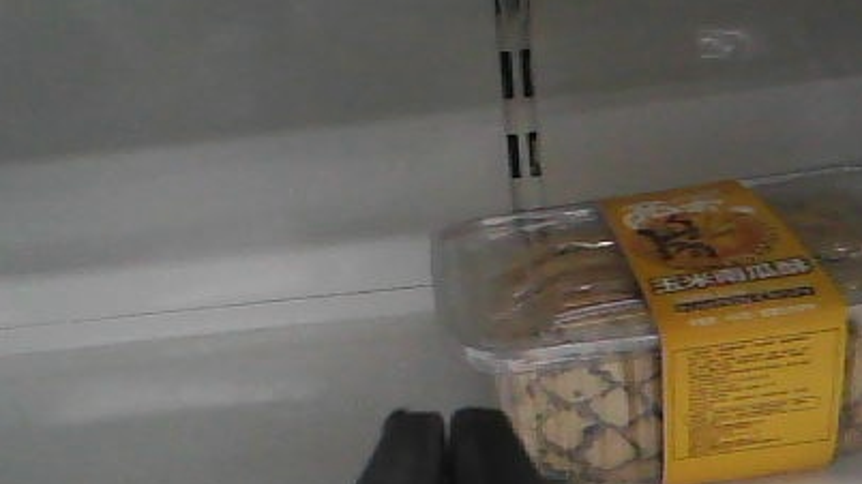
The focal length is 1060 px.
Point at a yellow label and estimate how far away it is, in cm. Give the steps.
Location: (751, 320)
Endpoints: (664, 344), (846, 303)
Apparent size = sqrt((846 - 664)^2 + (344 - 303)^2) = 187 px
Real size: about 7.2 cm
Depth = focal length * real size / apparent size = 1060 * 7.2 / 187 = 40.8 cm
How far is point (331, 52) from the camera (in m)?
0.598
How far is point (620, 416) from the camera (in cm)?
44.0
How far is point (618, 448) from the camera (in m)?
0.450
